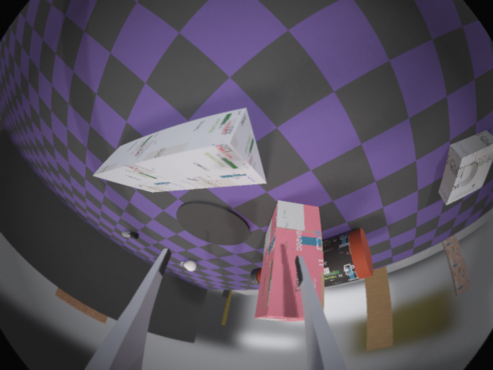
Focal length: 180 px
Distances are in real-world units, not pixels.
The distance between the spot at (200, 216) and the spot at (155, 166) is 11.7 cm.
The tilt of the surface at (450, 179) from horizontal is 90°.
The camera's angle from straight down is 46°.
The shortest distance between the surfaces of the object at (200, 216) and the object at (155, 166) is 1.9 cm.
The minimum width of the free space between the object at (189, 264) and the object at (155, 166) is 22.0 cm.
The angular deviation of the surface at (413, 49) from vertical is 90°.
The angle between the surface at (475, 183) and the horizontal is 1°.
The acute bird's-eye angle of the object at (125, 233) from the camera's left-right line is 14°.
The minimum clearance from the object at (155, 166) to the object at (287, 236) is 2.4 cm.
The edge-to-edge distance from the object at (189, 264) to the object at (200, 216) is 13.4 cm.
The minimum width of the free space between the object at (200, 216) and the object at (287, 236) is 2.1 cm.
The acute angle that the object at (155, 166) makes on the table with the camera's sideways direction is 15°.
